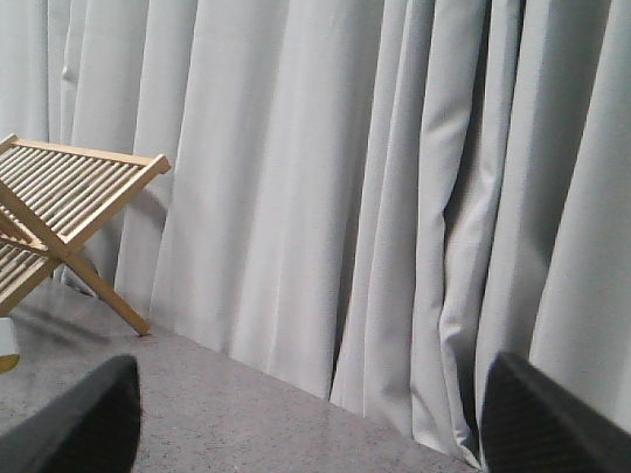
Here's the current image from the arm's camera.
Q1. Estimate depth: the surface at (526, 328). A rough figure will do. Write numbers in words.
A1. fifty-six centimetres

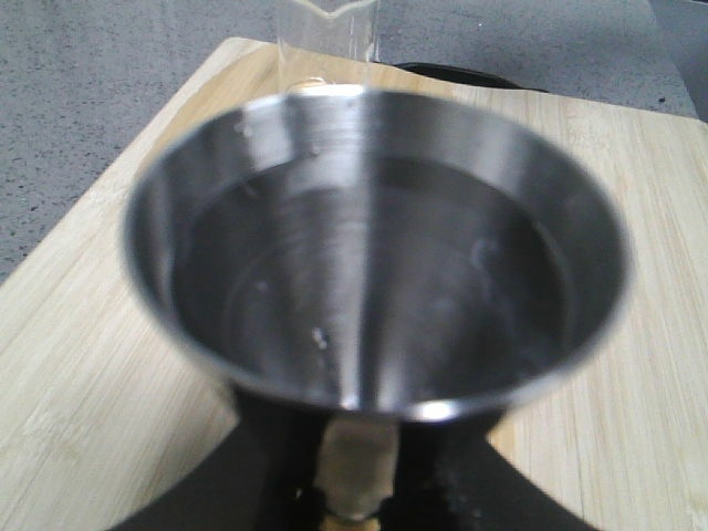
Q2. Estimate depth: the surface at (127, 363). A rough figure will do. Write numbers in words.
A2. seventeen centimetres

